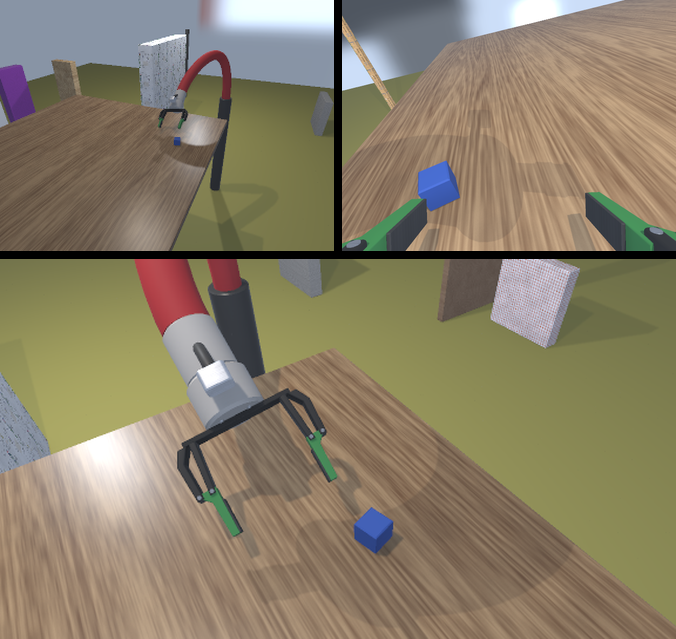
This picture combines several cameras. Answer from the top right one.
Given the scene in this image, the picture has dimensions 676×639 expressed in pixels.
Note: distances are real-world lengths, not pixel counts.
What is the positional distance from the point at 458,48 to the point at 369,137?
73.4cm

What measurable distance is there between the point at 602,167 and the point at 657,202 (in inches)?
2.03

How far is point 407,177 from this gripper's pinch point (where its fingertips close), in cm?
17.2

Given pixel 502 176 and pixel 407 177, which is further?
pixel 407 177

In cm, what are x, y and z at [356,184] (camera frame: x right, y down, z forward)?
(-20.5, 7.9, 25.5)

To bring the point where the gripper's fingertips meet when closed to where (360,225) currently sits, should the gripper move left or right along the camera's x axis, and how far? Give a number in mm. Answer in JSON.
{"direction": "left", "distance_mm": 155}

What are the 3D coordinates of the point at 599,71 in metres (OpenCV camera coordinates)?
(0.186, -0.112, 0.392)

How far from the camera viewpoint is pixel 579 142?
234 mm

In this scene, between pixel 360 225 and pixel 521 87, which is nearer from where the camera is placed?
pixel 360 225

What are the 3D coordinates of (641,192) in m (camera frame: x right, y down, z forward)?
(0.116, 0.059, 0.167)

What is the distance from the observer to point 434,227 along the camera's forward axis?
18.0 centimetres

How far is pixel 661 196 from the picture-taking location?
0.161 meters

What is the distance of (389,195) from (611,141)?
27.2cm

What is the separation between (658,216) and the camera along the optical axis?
0.488 feet

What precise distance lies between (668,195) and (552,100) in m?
0.209

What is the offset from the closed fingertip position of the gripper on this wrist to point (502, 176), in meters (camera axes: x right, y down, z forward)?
(-0.006, 0.001, 0.083)

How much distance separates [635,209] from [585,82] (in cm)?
25.8

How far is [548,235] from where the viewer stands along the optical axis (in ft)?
0.504

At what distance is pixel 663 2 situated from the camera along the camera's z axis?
84.5cm

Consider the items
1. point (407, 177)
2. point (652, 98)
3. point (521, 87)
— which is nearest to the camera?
point (407, 177)

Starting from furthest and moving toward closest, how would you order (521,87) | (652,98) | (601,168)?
1. (521,87)
2. (652,98)
3. (601,168)

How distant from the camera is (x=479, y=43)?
0.954 meters

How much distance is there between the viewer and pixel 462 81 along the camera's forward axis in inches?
20.47

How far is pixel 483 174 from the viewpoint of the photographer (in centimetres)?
22.3

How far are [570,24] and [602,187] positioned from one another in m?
0.885

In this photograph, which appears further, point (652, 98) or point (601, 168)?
point (652, 98)
